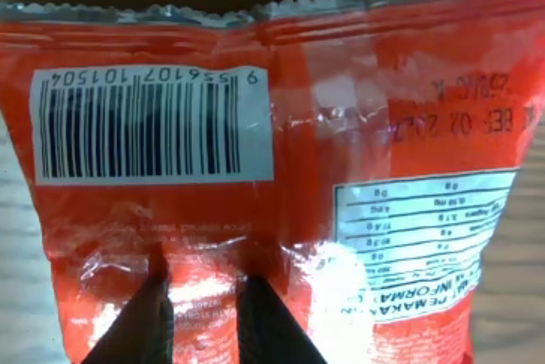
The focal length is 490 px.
Q: If the end effector should aim straight at the packet near 376,69, what in-plane move is needed in cm? A rough figure will do.
A: right: 3; up: 4
Q: What's the camera's distance to the packet near 376,69 in cm? A rough figure will do. Digits only.
A: 9
